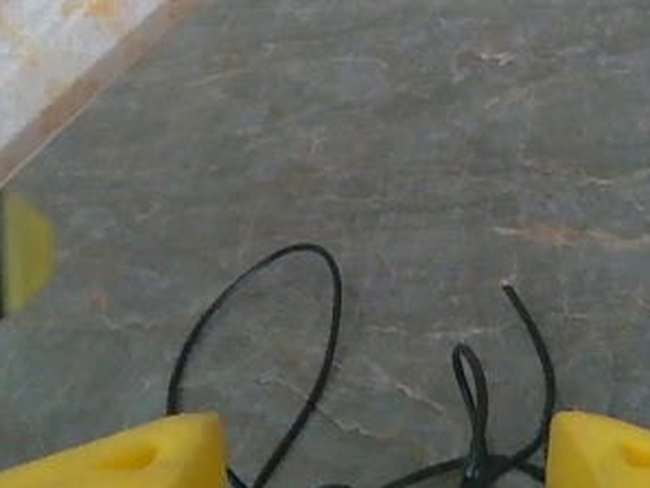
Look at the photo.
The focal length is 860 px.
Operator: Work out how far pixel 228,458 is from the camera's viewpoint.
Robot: 351 mm
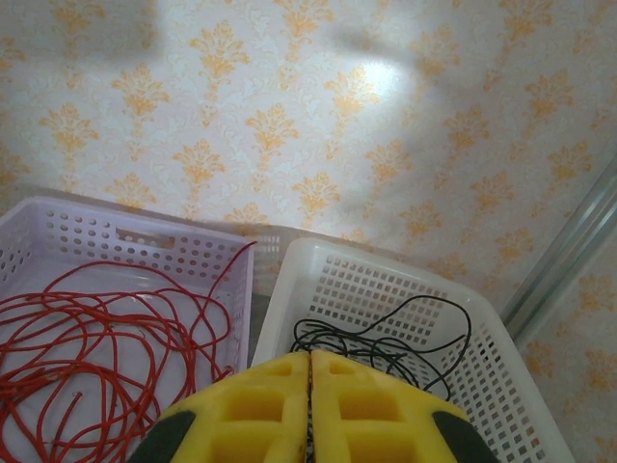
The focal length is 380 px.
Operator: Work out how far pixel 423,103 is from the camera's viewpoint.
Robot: 415 mm
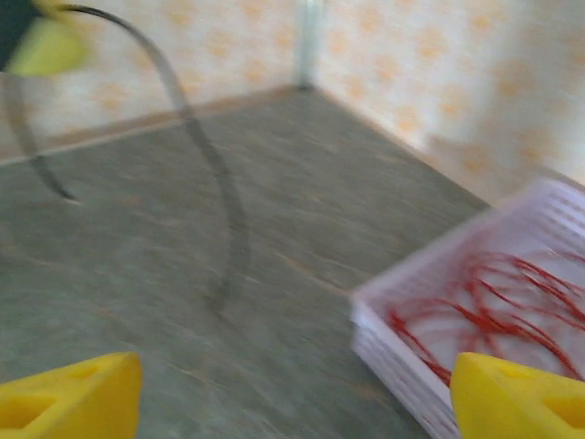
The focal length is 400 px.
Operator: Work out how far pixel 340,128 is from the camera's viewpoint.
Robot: 710 mm
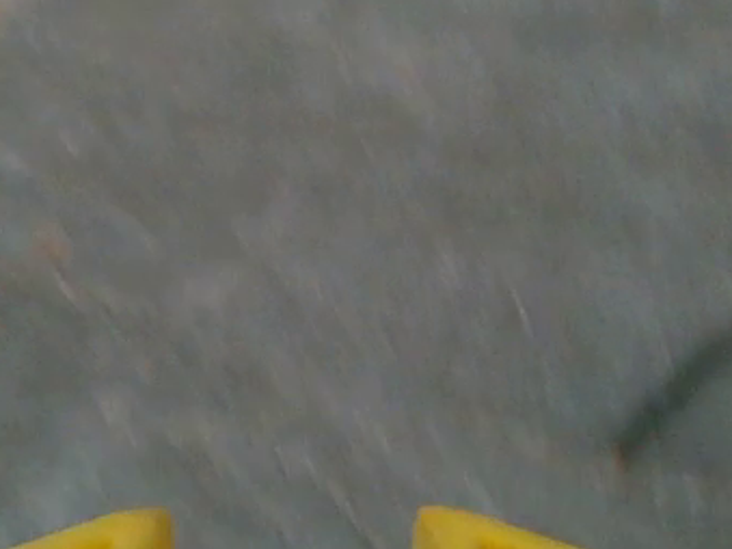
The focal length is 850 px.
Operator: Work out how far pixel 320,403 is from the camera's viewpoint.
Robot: 222 mm
